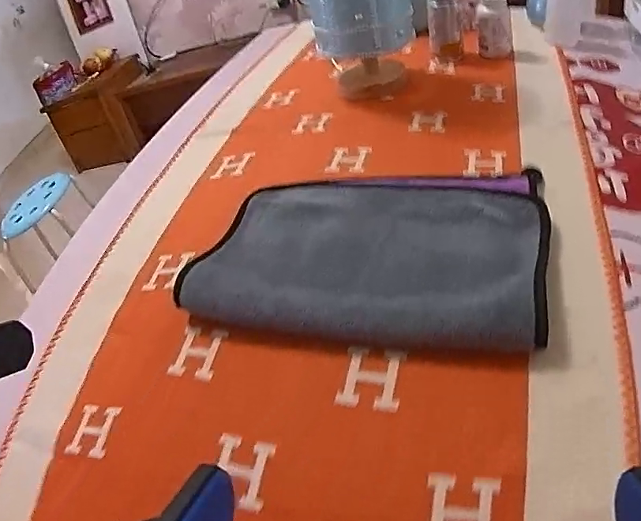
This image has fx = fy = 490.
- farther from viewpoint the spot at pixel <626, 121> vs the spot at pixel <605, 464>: spot at pixel <626, 121>
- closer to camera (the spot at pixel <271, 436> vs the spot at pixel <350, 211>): spot at pixel <271, 436>
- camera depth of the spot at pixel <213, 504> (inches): 4.0
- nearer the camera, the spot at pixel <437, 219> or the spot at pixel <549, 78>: spot at pixel <437, 219>
